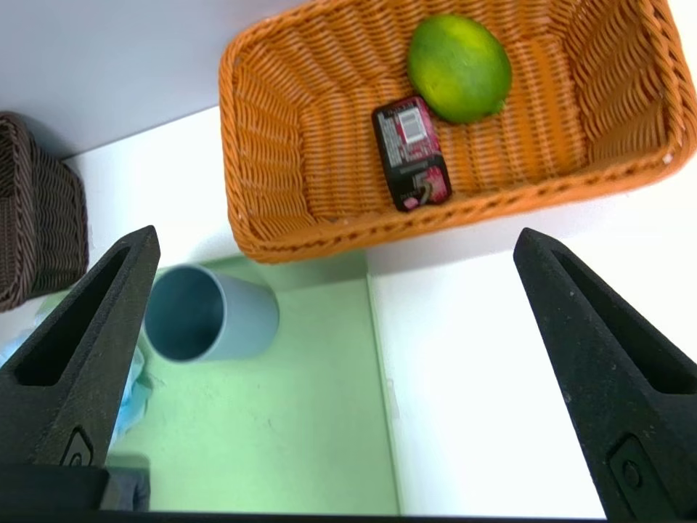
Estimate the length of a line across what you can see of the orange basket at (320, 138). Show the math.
Physical span ≈ 29.7 cm
Edges: (223, 149), (683, 50)
Span in the image = √((683 − 223)² + (149 − 50)²) = 471 px
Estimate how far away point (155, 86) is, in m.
0.448
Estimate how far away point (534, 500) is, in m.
0.327
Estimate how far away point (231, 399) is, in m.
0.428
